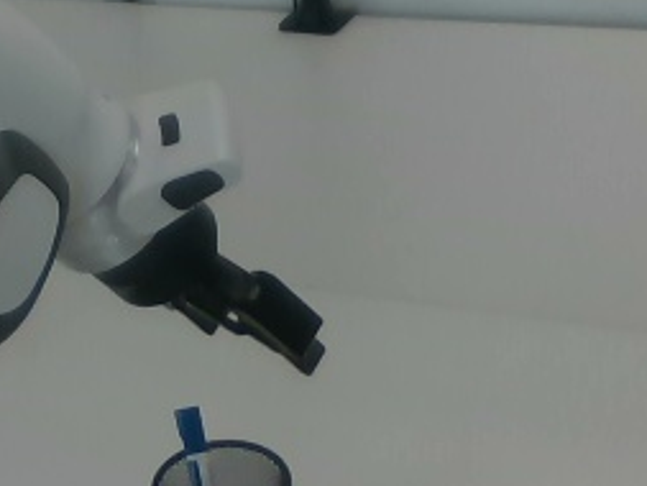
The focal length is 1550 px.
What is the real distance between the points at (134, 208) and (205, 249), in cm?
7.6
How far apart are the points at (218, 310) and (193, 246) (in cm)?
5.8
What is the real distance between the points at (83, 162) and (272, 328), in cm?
16.2
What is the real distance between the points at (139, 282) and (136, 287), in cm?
0.5
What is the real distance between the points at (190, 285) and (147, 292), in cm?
2.5
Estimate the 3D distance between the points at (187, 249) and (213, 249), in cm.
2.2
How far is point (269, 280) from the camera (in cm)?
87.2
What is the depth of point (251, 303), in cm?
87.0
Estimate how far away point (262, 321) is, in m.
0.88
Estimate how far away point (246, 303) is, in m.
0.87
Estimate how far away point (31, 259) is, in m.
0.76
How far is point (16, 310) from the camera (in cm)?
75.5
